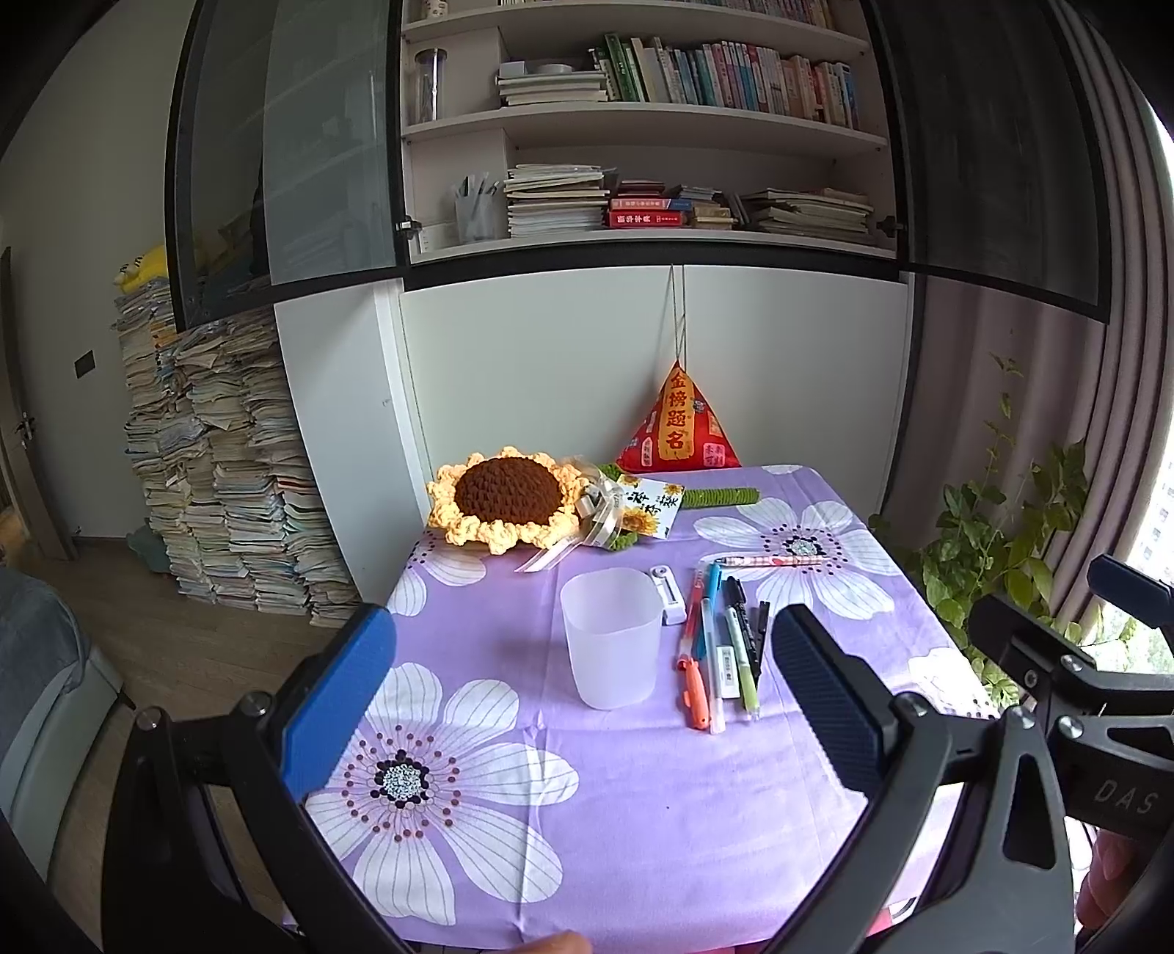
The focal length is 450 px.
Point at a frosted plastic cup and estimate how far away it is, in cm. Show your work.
Position in the image: (611, 637)
Edge pixels: (567, 646), (660, 630)
Span in pixels = sqrt((660 - 567)^2 + (646 - 630)^2) = 94 px
Real span ≈ 6.6 cm
Depth = focal length * real span / span in pixels = 450 * 6.6 / 94 = 31.6 cm
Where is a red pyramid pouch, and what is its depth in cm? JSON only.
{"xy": [679, 430], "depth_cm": 72.9}
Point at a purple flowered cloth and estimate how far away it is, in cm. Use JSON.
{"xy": [661, 793], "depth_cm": 25.8}
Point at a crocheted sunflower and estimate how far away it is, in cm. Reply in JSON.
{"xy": [507, 507], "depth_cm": 51.4}
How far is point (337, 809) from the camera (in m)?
0.231
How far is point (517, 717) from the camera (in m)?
0.324
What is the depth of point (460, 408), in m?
0.842
